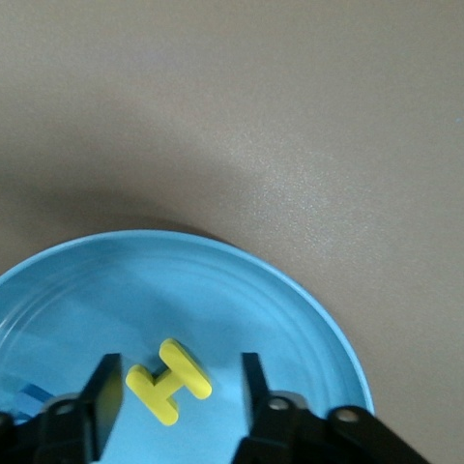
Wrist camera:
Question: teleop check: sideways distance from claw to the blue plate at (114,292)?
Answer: It comes to 3.1 centimeters to the left.

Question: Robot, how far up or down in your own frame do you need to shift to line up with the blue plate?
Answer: About 3.2 centimeters up.

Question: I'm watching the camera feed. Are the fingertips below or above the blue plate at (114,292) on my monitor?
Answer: In the photo, the fingertips are below the blue plate at (114,292).

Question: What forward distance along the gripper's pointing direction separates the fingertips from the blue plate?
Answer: I'd say 1.1 centimeters.

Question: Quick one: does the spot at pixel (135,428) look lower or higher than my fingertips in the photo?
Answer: In the photo, the spot at pixel (135,428) appears lower than the fingertips.

